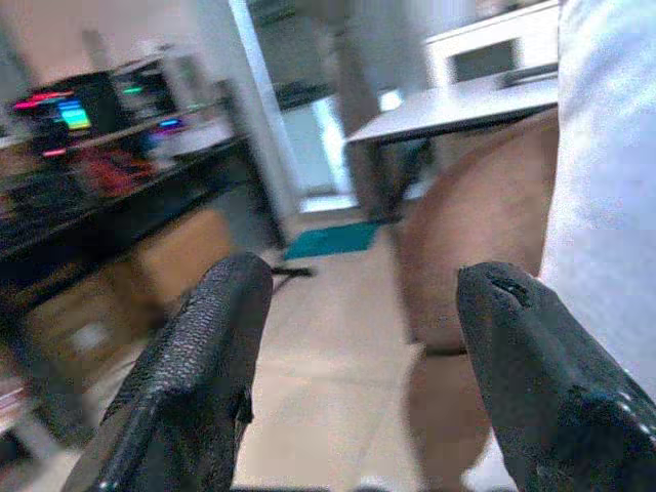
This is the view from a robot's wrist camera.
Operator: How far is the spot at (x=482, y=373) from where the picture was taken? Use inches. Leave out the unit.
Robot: 3.6
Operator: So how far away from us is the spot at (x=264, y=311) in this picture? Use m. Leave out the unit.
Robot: 0.096
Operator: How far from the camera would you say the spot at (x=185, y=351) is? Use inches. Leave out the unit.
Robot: 2.5
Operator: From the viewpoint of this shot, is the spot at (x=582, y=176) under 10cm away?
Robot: No
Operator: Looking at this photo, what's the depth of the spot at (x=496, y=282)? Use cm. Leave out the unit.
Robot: 8.4
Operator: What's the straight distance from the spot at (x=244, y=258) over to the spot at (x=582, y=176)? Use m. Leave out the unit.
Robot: 0.214
